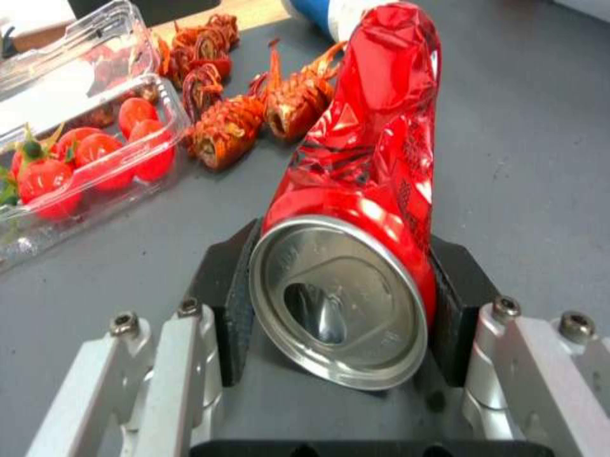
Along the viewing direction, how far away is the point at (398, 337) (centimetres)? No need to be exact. Somewhere near 9 cm.
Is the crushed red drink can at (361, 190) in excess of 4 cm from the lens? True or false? True.
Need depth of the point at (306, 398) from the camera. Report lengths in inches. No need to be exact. Depth: 4 in.
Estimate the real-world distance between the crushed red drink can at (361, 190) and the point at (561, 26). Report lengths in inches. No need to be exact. Approximately 10 in.
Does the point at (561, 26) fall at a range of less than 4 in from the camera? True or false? False.
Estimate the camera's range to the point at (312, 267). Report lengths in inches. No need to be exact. The camera is 4 in from the point at (312, 267).
